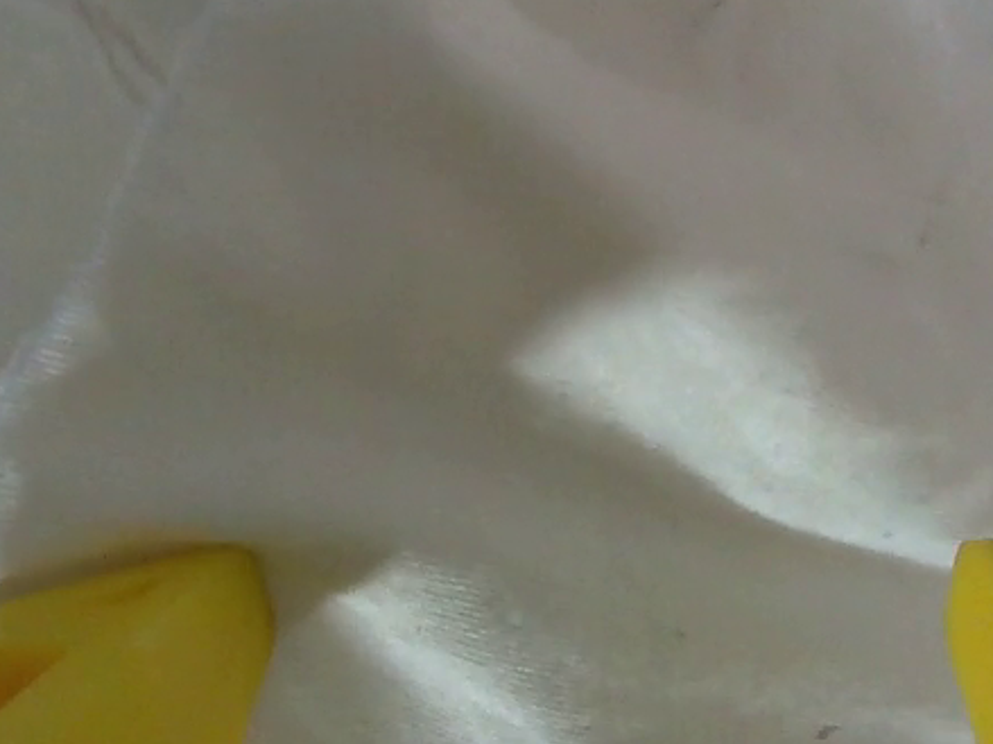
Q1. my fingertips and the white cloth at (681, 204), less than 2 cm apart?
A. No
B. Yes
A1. A

